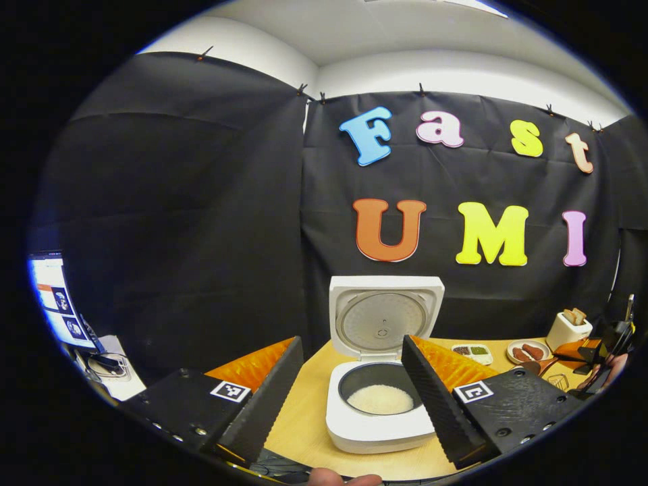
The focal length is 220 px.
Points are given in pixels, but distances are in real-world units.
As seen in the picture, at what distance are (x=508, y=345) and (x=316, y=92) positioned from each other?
1.748 metres

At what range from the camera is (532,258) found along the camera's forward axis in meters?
0.558

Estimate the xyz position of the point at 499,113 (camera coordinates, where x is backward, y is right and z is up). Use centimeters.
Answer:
(-56.6, 76.9, 70.9)

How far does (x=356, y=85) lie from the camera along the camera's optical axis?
3.002 ft

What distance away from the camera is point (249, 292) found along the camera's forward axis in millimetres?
765

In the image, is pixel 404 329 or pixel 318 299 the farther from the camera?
pixel 318 299

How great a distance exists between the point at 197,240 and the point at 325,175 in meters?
0.644

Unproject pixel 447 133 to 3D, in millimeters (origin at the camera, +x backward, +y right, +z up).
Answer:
(-718, 520, 562)

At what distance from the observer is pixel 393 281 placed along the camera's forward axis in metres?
0.376

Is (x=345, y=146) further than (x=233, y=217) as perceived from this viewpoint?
Yes

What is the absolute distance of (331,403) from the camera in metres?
0.286

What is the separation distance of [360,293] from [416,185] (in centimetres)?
65.4

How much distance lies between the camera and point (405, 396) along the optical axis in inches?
13.56

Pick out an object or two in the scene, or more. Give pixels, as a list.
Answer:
- white rice cooker (375,428)
- screen (54,300)

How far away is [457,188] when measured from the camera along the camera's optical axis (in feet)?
2.366

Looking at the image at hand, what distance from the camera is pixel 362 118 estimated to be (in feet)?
2.945

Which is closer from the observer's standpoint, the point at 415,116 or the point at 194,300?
the point at 194,300

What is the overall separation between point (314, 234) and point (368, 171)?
0.405 meters
